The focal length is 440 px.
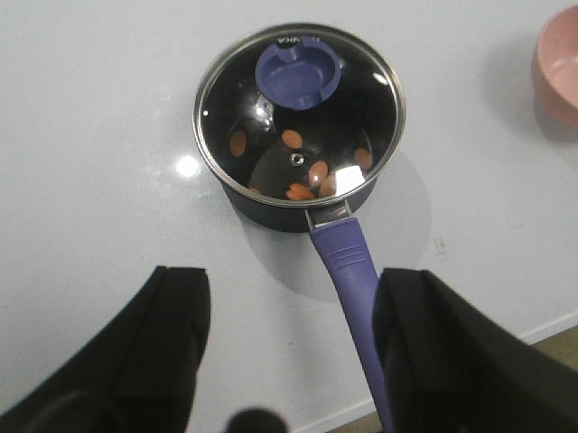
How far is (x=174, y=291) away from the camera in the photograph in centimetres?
10.3

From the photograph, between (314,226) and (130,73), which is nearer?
(314,226)

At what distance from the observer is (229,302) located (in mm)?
393

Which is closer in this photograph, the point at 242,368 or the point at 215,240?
the point at 242,368

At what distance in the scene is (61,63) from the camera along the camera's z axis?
49.7 cm

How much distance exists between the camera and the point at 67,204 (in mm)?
432

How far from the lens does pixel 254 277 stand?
40.2cm

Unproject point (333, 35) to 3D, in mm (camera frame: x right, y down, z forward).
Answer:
(38, -139, 382)

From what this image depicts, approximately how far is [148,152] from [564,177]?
409 millimetres

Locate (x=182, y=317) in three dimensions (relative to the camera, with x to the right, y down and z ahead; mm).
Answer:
(-23, 26, 95)

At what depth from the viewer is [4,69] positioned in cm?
49.5

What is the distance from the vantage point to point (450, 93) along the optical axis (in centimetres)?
47.2

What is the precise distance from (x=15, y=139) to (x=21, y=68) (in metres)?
0.09

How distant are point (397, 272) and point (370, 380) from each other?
18.0 centimetres

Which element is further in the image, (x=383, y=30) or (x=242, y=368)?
(x=383, y=30)

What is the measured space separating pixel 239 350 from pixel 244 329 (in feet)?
0.06

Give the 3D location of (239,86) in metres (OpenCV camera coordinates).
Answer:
(-0.041, -0.093, 0.371)

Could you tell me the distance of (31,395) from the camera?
0.07 m

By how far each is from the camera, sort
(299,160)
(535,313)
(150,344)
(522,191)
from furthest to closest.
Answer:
(522,191)
(535,313)
(299,160)
(150,344)

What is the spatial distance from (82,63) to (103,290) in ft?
0.85

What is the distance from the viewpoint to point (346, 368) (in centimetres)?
37.1

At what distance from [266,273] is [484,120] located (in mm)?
270

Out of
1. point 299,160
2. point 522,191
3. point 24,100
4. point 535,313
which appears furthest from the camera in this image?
point 24,100
